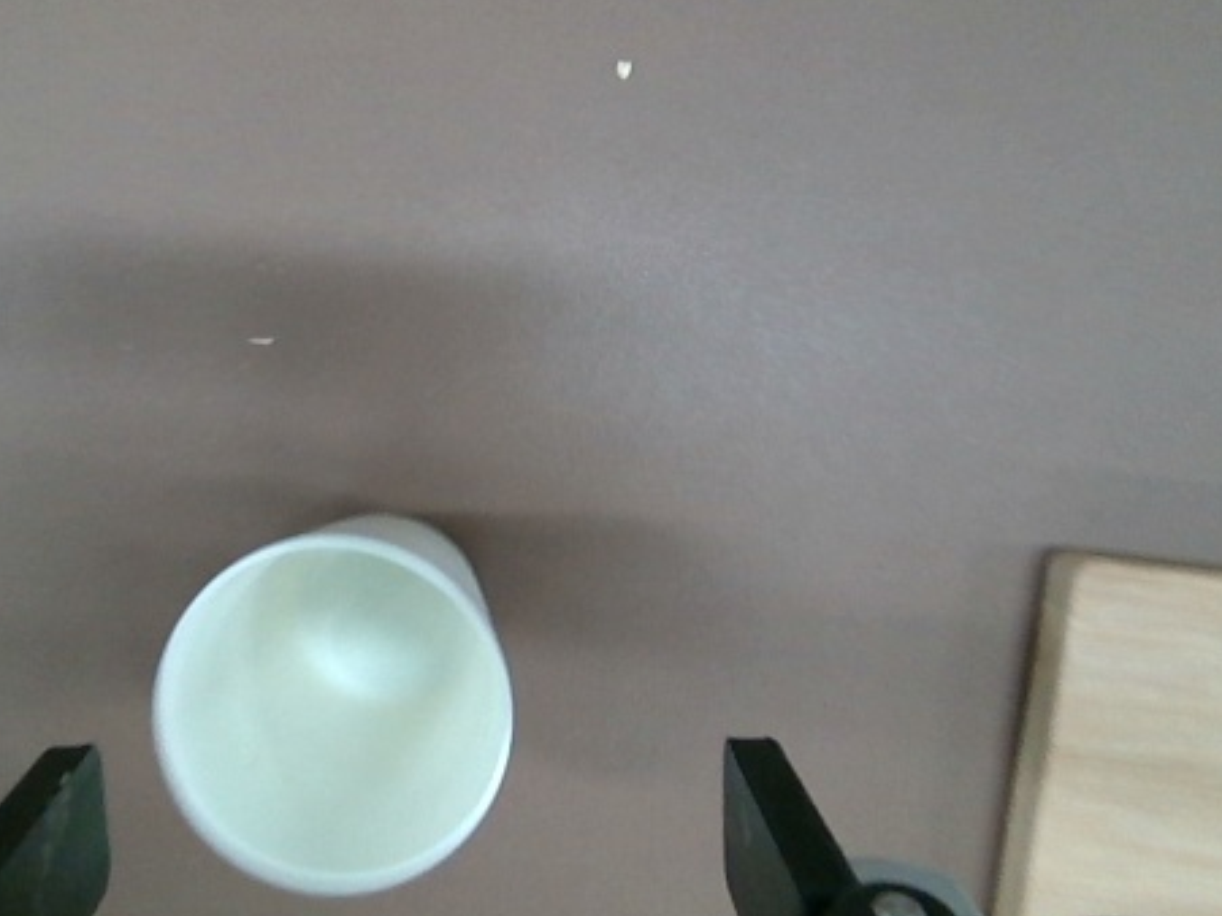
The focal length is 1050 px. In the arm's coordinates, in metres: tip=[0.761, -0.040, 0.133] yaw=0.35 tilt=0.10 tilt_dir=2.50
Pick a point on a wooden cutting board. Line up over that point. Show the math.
Wooden cutting board: at (1185, 708)
Where the gripper would land: (466, 570)
Error right in the picture: about 0.193 m
Error up in the picture: about -0.036 m
Picture right, in the arm's axes = (cos(yaw), sin(yaw)) = (cos(0.35), sin(0.35)) = (0.939, 0.343)
Picture up, in the arm's axes = (-sin(yaw), cos(yaw)) = (-0.343, 0.939)
Move = error right * picture right + error up * picture up = 0.193 * (0.939, 0.343) + (-0.036) * (-0.343, 0.939) = (0.194, 0.032) m
Target = tip + move = (0.761, -0.040) + (0.194, 0.032) = (0.955, -0.008) m
Distance to move = sqrt(0.194^2 + 0.032^2) = 0.197 m
Already lined up (within 0.02 m)? 0.197 >= 0.02, so no
